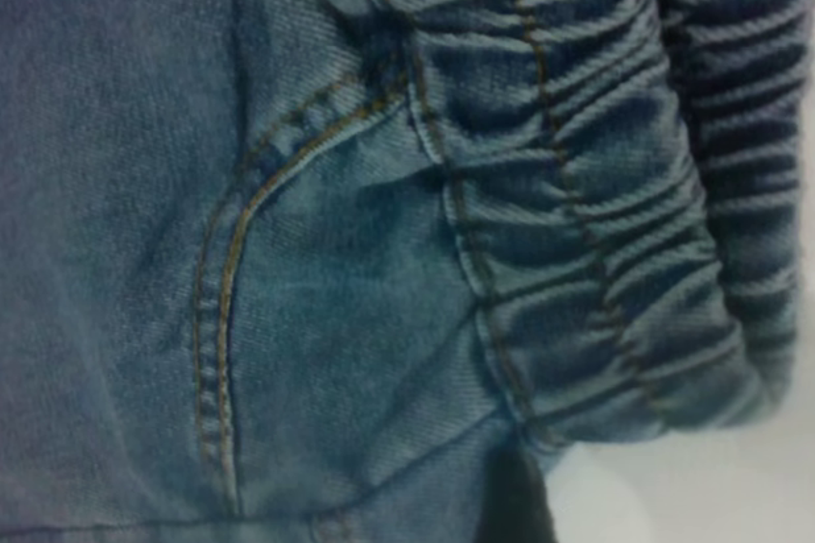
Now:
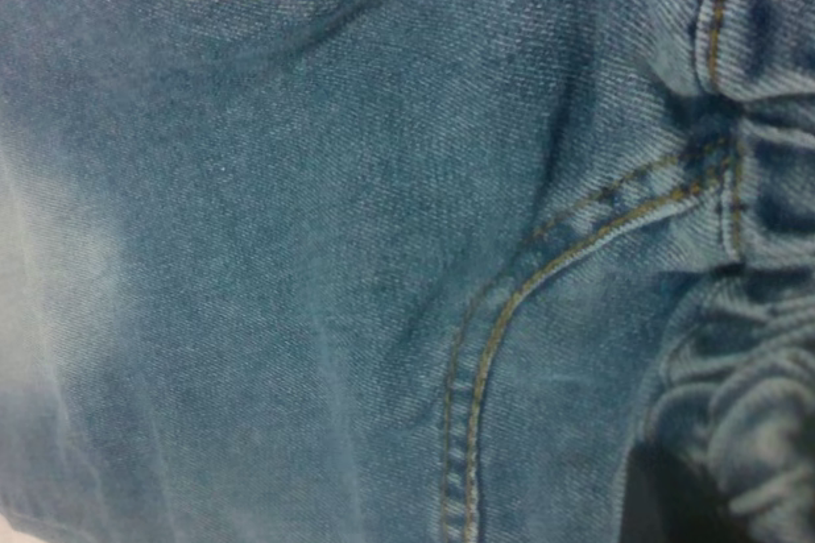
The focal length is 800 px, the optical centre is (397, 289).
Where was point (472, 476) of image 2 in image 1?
[224, 391]
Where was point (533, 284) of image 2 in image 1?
[258, 199]
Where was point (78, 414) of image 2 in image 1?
out of view
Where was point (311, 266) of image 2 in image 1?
[35, 209]
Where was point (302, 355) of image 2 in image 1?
[42, 302]
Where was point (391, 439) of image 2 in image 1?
[143, 369]
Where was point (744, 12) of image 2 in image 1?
out of view
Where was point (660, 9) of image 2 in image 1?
out of view
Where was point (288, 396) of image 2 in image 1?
[34, 346]
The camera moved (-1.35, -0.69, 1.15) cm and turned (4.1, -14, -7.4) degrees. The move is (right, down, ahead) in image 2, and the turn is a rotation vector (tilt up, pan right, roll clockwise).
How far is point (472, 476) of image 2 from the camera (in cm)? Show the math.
Match in image 1: (224, 391)
Lens distortion: small
Without the rotation = (224, 391) rotated by (-4.1, 14, 7.4) degrees = (406, 436)
Parallax in x = 406 − 472 = -66 px
Pixels from centre = 406 − 397 = 9 px
Depth = (focal length × move right − pixels from centre × move ahead) ÷ parallax = (800 × (-1.35) − 9 × 1.15) ÷ (-66) = (-1080 − 10.35) ÷ (-66) = -1090.35 ÷ (-66) = 16.5 cm
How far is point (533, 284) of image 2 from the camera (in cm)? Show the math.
Match in image 1: (258, 199)
Lens distortion: small
Without the rotation = (258, 199) rotated by (-4.1, 14, 7.4) degrees = (464, 253)
Parallax in x = 464 − 533 = -69 px
Pixels from centre = 464 − 397 = 67 px
Depth = (focal length × move right − pixels from centre × move ahead) ÷ parallax = (800 × (-1.35) − 67 × 1.15) ÷ (-69) = (-1080 − 77.05) ÷ (-69) = -1157.05 ÷ (-69) = 16.8 cm
